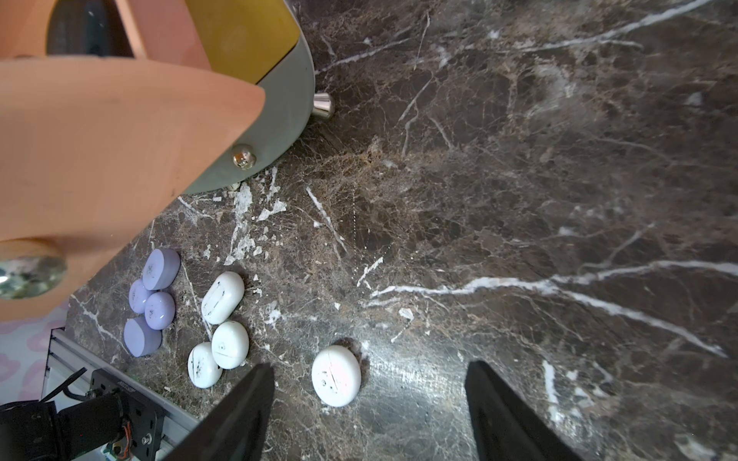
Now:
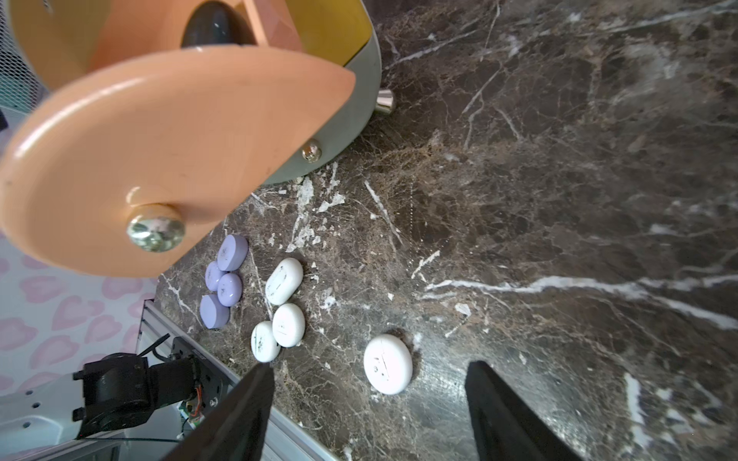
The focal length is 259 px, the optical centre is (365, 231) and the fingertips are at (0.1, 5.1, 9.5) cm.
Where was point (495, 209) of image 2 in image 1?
[432, 216]
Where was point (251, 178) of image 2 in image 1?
[148, 203]
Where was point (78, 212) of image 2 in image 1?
out of view
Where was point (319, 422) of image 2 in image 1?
[269, 444]
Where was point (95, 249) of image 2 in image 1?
out of view
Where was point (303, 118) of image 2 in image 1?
[206, 139]
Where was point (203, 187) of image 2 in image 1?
[83, 216]
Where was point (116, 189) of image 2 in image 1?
out of view
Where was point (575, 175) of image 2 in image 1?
[498, 183]
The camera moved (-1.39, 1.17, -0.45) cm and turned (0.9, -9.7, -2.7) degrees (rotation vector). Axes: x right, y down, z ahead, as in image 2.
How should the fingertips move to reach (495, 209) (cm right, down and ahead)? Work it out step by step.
Same point in image 1: (432, 216)
Lens distortion: small, but non-square pixels can throw off triangulation
Depth: about 22.4 cm
Right of the camera: about 11.2 cm
Down from the camera: about -1.7 cm
Offset = (right, down, depth) - fingertips = (11.2, -1.7, 22.4) - (0.1, 5.1, 9.5) = (11.1, -6.8, 12.9) cm
Between the fingers? no
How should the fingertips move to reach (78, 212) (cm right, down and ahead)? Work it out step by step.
Same point in image 1: out of view, so can't triangulate
Depth: about 10.9 cm
Right of the camera: about -12.2 cm
Down from the camera: about -0.7 cm
Offset = (right, down, depth) - fingertips = (-12.2, -0.7, 10.9) - (0.1, 5.1, 9.5) = (-12.3, -5.8, 1.4) cm
Between the fingers? no
